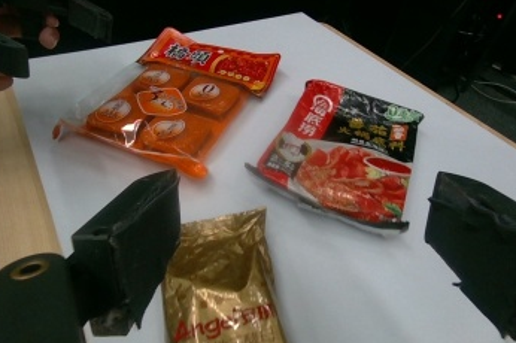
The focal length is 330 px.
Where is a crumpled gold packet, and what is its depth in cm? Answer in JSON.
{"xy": [225, 294], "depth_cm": 22.0}
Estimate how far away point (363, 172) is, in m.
0.312
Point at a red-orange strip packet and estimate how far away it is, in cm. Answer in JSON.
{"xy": [212, 58], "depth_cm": 46.3}
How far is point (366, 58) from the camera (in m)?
0.533
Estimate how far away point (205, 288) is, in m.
0.222
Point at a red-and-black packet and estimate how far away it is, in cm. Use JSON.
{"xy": [351, 149], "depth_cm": 34.0}
